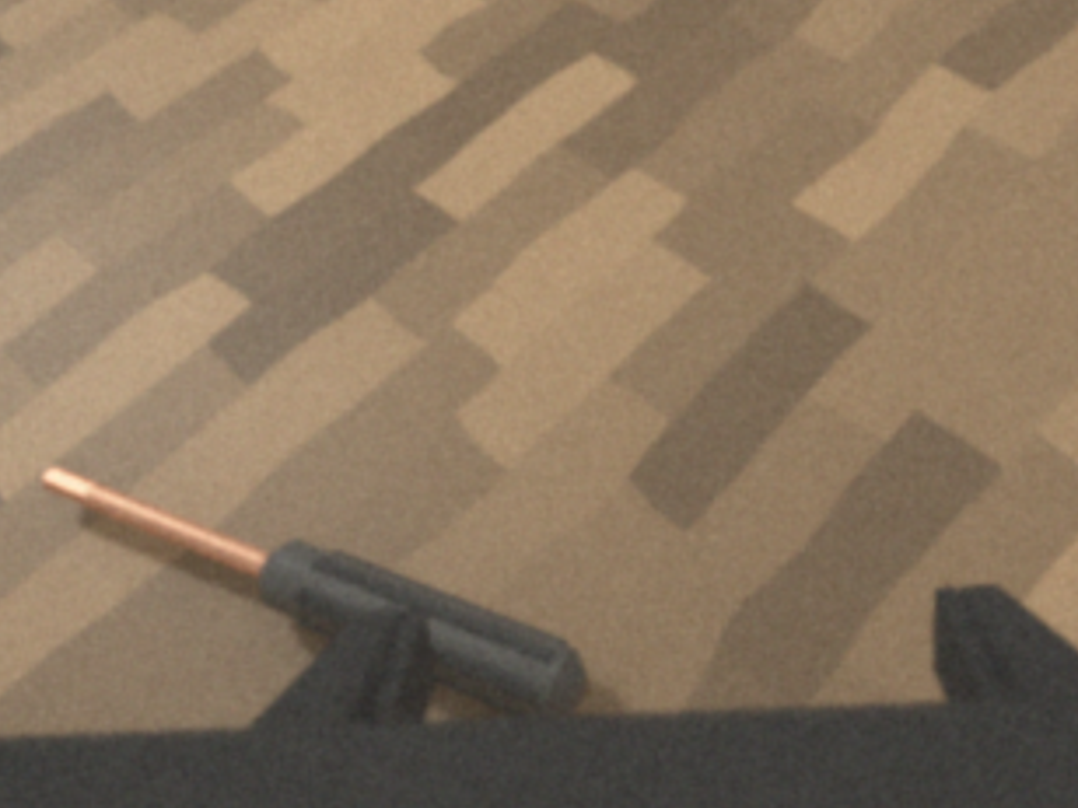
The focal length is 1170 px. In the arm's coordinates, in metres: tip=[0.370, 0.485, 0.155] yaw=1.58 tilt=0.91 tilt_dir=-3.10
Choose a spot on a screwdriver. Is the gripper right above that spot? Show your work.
Screwdriver: at (341, 585)
Spot straight below the gripper: (704, 806)
Offset right in the image: about -0.058 m
Offset up in the image: about 0.033 m
Image right, in the arm's axes = (cos(yaw), sin(yaw)) = (cos(1.58), sin(1.58)) = (-0.009, 1.000)
Image up, in the arm's axes = (-sin(yaw), cos(yaw)) = (-1.000, -0.009)
Move = offset right * image right + offset up * image up = -0.058 * (-0.009, 1.000) + 0.033 * (-1.000, -0.009) = (-0.032, -0.058) m
New position = tip + move = (0.370, 0.485) + (-0.032, -0.058) = (0.338, 0.427) m
Length of the move = sqrt((-0.032)^2 + (-0.058)^2) = 0.066 m
Lined up (within 0.02 m)? 0.066 >= 0.02, so no
